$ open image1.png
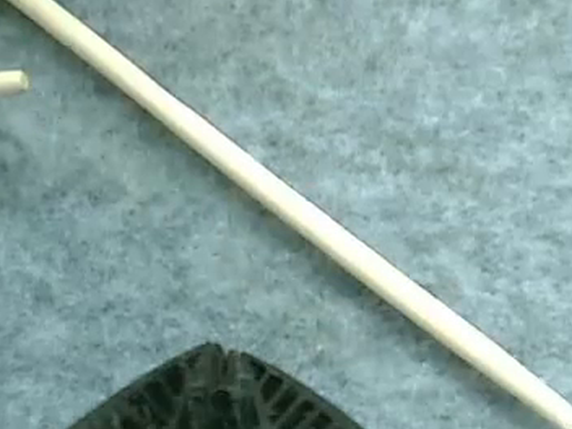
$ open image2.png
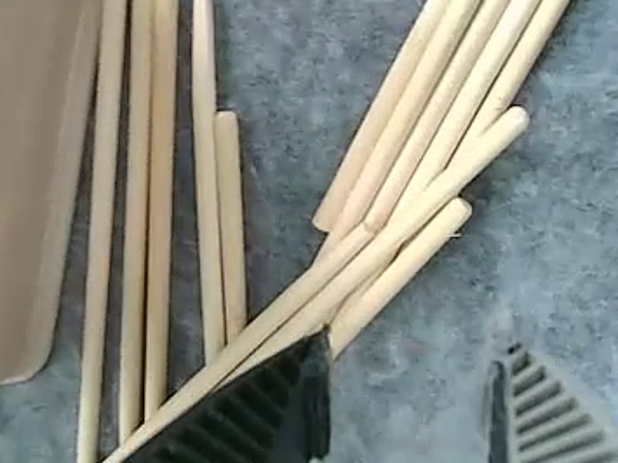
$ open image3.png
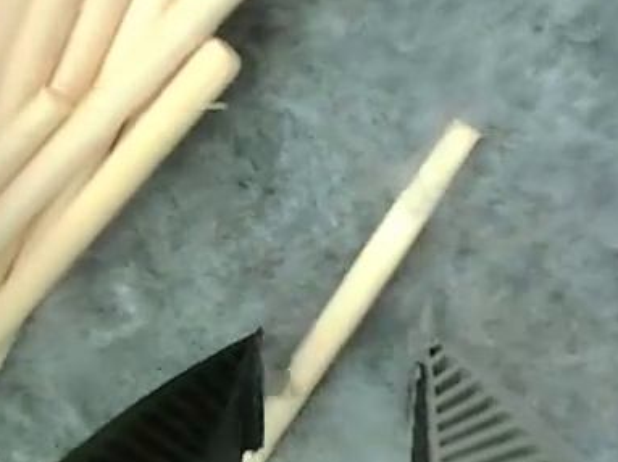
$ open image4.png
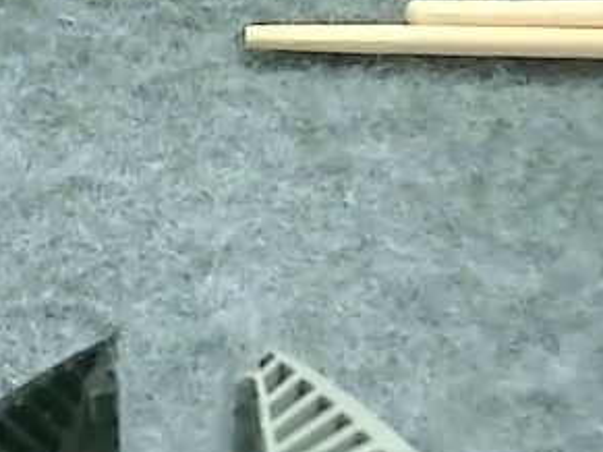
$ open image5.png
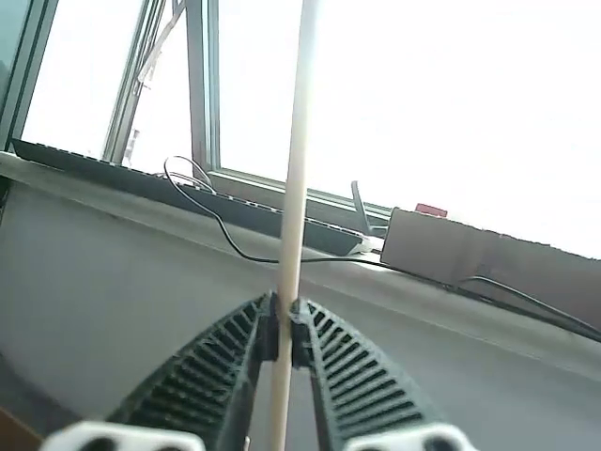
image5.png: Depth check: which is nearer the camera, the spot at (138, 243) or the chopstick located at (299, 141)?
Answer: The chopstick located at (299, 141)
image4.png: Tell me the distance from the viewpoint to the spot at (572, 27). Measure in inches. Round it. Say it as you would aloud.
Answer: Seven inches
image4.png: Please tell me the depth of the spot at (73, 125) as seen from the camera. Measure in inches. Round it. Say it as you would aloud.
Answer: Seven inches
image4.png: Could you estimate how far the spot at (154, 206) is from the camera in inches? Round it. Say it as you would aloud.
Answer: Seven inches
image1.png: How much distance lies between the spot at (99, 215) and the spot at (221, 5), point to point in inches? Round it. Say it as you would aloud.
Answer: Two inches
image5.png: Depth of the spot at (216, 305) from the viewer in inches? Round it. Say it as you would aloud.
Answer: Eighteen inches
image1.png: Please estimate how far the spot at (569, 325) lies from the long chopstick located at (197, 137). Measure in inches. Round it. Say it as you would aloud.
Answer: Three inches
